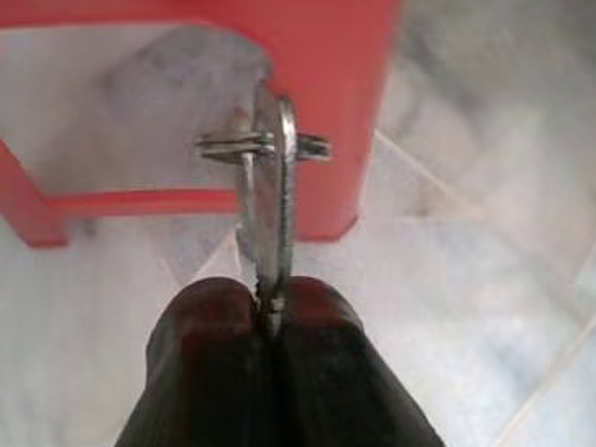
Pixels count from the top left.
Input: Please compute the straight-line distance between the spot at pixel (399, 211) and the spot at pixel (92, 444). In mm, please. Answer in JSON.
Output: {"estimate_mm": 375}
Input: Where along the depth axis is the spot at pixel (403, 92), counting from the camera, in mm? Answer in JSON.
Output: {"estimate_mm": 692}
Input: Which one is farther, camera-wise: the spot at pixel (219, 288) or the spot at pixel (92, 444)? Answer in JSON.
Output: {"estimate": "spot at pixel (92, 444)"}
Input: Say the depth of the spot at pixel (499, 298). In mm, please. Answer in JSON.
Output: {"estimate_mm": 664}
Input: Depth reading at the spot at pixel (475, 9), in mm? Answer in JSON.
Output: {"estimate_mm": 716}
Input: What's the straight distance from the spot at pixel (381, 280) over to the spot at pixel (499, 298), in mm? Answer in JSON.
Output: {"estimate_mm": 118}
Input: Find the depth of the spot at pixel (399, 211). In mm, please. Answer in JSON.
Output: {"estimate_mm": 671}
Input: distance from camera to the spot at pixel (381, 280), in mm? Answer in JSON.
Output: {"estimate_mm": 657}
